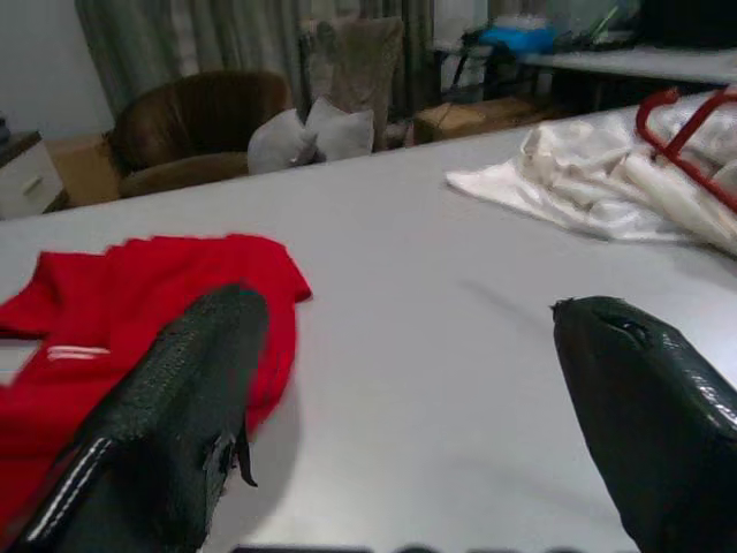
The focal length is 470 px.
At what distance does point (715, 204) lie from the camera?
423 millimetres

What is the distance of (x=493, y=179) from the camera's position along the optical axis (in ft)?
1.975

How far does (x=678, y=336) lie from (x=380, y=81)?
1.392 meters

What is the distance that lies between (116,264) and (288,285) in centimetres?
14.7

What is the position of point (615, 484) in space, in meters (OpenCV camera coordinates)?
(0.041, 0.035, 0.080)

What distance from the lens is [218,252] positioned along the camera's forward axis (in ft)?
1.426

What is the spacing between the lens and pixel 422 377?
316 millimetres

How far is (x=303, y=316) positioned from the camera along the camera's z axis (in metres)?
0.390

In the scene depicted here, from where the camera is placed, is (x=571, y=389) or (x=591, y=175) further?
(x=591, y=175)

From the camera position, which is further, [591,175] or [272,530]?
[591,175]

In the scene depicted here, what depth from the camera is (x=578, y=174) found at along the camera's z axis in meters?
0.525

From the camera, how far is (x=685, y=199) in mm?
432

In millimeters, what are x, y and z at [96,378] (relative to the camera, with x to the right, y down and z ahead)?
(-171, 63, 291)

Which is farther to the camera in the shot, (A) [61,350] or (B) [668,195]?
(B) [668,195]

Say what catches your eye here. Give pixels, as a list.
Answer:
- brown armchair [197, 128]

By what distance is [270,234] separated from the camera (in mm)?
532

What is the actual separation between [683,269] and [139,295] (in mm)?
447

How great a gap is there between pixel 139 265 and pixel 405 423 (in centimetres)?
26.1
